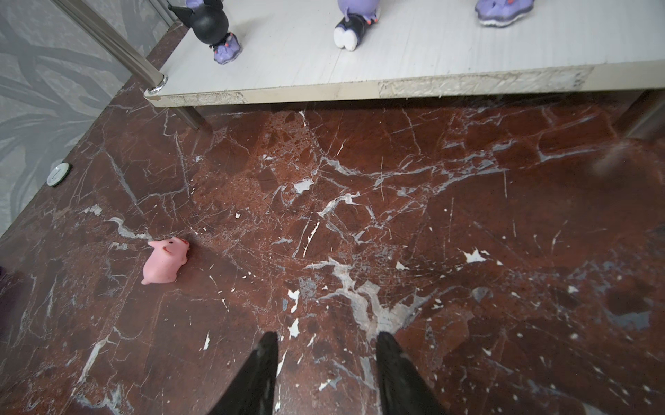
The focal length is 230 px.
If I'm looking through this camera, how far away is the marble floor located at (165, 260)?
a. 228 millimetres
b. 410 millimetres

a

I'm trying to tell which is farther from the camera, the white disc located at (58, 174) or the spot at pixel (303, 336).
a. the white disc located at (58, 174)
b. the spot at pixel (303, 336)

a

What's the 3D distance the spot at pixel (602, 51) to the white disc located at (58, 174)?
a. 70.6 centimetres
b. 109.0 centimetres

a

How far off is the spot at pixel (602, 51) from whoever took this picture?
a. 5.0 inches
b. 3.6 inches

a

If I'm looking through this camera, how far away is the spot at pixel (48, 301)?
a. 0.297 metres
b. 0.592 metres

a

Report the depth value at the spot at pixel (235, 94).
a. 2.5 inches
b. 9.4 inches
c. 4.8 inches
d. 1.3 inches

b

